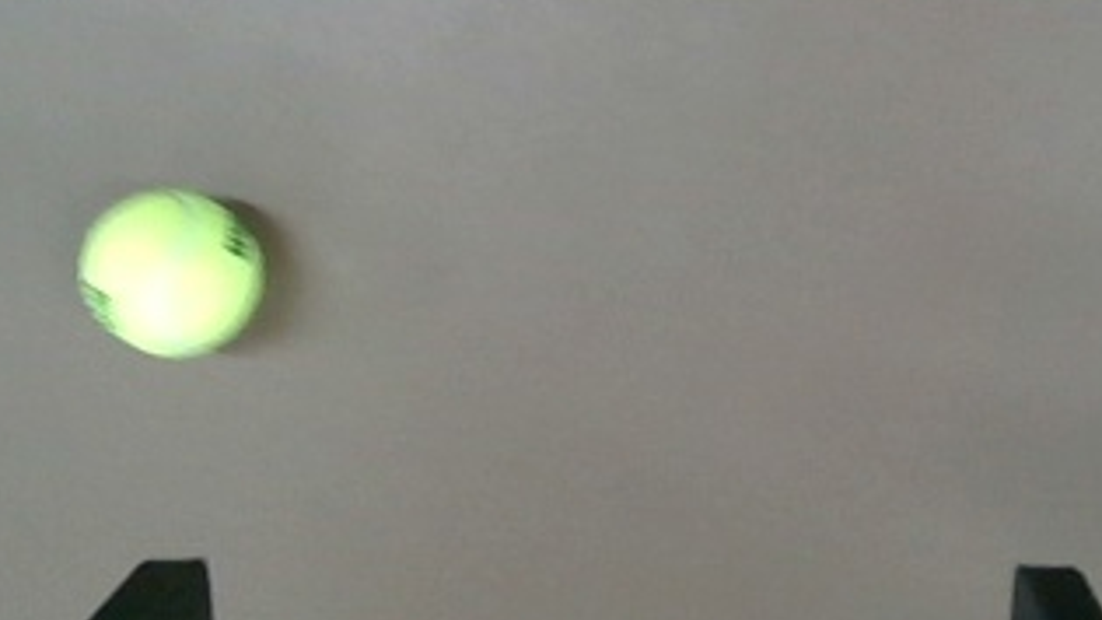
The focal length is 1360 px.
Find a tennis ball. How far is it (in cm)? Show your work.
Position in the image: (169, 257)
Opposite edges: (89, 231), (249, 311)
Apparent size = √((249 − 89)² + (311 − 231)²) = 179 px
Real size ≈ 7.1 cm
Distance from the camera = focal length × real size / apparent size = 1360 × 7.1 / 179 = 53.9 cm
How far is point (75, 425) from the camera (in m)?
0.608
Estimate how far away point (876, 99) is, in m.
0.574
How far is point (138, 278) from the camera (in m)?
0.542
